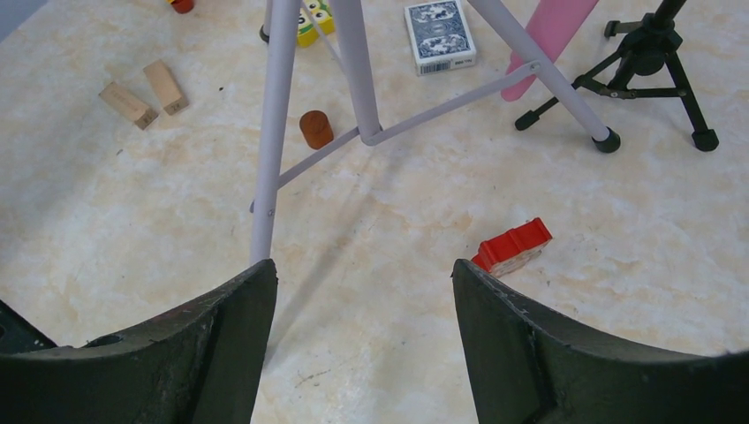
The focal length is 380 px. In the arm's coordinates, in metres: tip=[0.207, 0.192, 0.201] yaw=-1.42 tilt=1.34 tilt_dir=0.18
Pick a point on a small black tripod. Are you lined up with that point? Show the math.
Small black tripod: pixel (646, 52)
Spot straight below the gripper: (394, 341)
Gap right in the image: about 0.214 m
Gap up in the image: about 0.203 m
Image right, in the arm's axes = (cos(yaw), sin(yaw)) = (cos(-1.42), sin(-1.42)) = (0.150, -0.989)
Image up, in the arm's axes = (-sin(yaw), cos(yaw)) = (0.989, 0.150)
Move = gap right * image right + gap up * image up = 0.214 * (0.150, -0.989) + 0.203 * (0.989, 0.150) = (0.233, -0.181) m
New position = tip + move = (0.207, 0.192) + (0.233, -0.181) = (0.440, 0.011) m
Length of the move = sqrt(0.233^2 + (-0.181)^2) = 0.295 m
Lined up (within 0.02 m)? 0.295 >= 0.02, so no
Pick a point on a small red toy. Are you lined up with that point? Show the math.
Small red toy: pixel (513, 247)
Spot straight below the gripper: (394, 341)
Gap right in the image: about 0.090 m
Gap up in the image: about 0.051 m
Image right, in the arm's axes = (cos(yaw), sin(yaw)) = (cos(-1.42), sin(-1.42)) = (0.150, -0.989)
Image up, in the arm's axes = (-sin(yaw), cos(yaw)) = (0.989, 0.150)
Move = gap right * image right + gap up * image up = 0.090 * (0.150, -0.989) + 0.051 * (0.989, 0.150) = (0.064, -0.081) m
New position = tip + move = (0.207, 0.192) + (0.064, -0.081) = (0.271, 0.111) m
Length of the move = sqrt(0.064^2 + (-0.081)^2) = 0.103 m
Lined up (within 0.02 m)? 0.103 >= 0.02, so no
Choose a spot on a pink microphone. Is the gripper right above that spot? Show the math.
Pink microphone: pixel (547, 35)
Spot straight below the gripper: (394, 341)
Gap right in the image: about 0.120 m
Gap up in the image: about 0.180 m
Image right, in the arm's axes = (cos(yaw), sin(yaw)) = (cos(-1.42), sin(-1.42)) = (0.150, -0.989)
Image up, in the arm's axes = (-sin(yaw), cos(yaw)) = (0.989, 0.150)
Move = gap right * image right + gap up * image up = 0.120 * (0.150, -0.989) + 0.180 * (0.989, 0.150) = (0.196, -0.092) m
New position = tip + move = (0.207, 0.192) + (0.196, -0.092) = (0.403, 0.100) m
Length of the move = sqrt(0.196^2 + (-0.092)^2) = 0.217 m
Lined up (within 0.02 m)? 0.217 >= 0.02, so no
